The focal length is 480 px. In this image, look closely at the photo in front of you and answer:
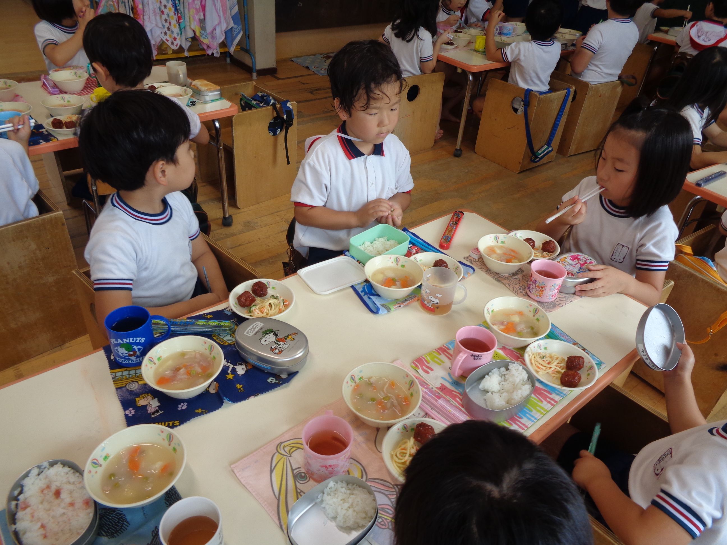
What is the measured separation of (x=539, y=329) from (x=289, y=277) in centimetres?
71

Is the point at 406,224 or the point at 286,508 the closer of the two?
the point at 286,508

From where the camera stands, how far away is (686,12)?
5230 mm

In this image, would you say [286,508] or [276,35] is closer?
[286,508]

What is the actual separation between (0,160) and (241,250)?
4.02ft

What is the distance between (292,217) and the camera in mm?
3119

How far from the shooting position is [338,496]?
2.72 feet

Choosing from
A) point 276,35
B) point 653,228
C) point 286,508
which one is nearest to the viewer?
point 286,508

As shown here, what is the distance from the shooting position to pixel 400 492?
613 millimetres

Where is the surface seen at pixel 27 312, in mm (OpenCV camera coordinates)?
(-1378, 165, 1981)

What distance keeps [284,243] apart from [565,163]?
2696 mm

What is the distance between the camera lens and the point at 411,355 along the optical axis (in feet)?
3.92

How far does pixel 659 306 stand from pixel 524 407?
52cm

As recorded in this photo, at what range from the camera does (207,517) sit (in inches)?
30.5

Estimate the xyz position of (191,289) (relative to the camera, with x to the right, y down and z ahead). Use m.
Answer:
(-0.58, 0.06, 1.62)

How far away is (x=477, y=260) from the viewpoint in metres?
1.58

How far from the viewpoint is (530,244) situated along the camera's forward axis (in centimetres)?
163

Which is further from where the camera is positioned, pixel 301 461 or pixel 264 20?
pixel 264 20

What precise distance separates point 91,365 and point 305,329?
49 centimetres

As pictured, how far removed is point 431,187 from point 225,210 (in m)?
1.52

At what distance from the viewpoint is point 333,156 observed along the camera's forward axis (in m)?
1.73

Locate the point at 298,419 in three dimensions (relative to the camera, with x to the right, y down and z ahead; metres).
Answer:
(-0.14, 0.31, 1.01)

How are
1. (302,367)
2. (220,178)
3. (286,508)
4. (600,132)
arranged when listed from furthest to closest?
(600,132) → (220,178) → (302,367) → (286,508)
